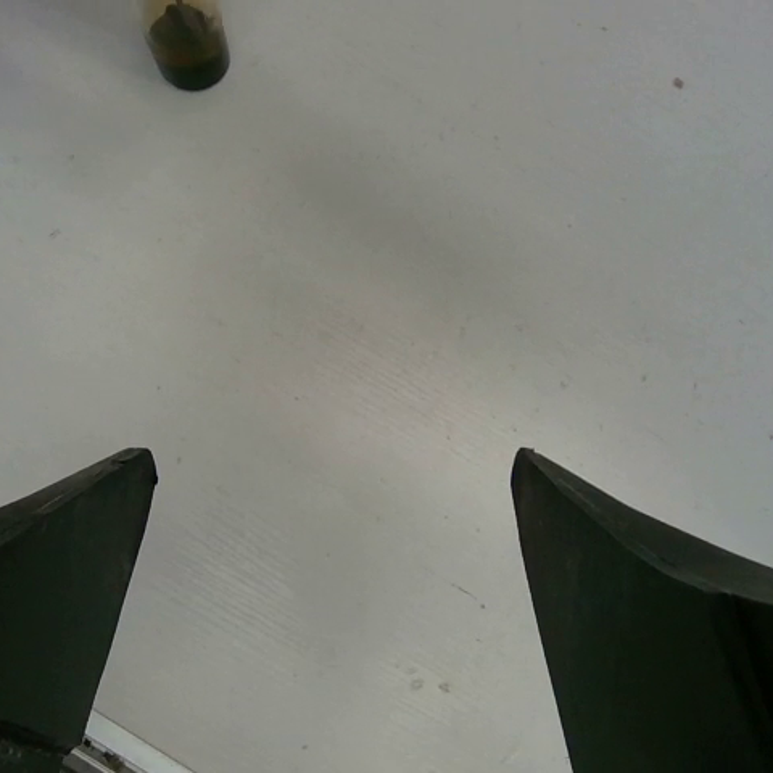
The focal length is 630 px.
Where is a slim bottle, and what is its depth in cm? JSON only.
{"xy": [184, 31], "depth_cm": 31.7}
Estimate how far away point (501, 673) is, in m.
0.344
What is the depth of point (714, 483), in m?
0.358
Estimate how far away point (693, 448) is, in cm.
35.9
